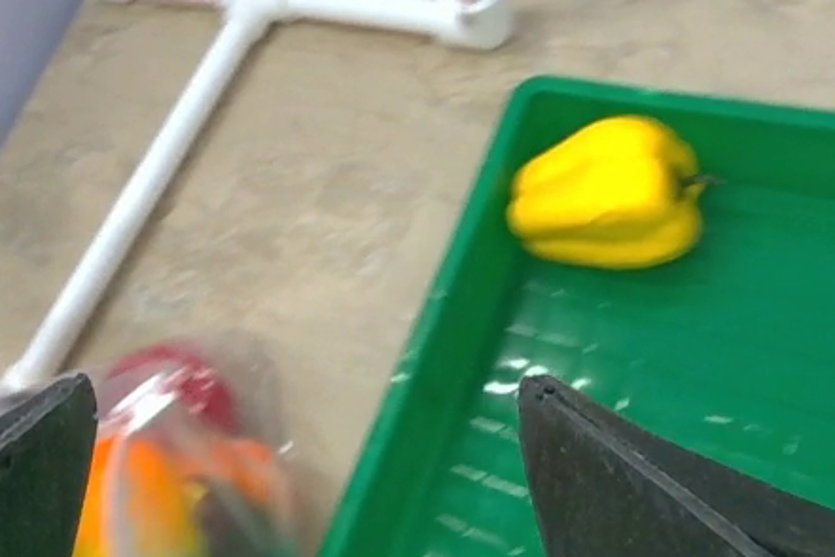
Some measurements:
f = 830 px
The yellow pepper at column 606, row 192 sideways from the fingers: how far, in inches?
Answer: 5.7 in right
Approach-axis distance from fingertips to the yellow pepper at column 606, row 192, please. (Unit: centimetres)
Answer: 21.8 cm
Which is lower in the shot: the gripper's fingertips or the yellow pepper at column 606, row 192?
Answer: the gripper's fingertips
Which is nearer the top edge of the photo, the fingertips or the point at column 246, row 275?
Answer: the point at column 246, row 275
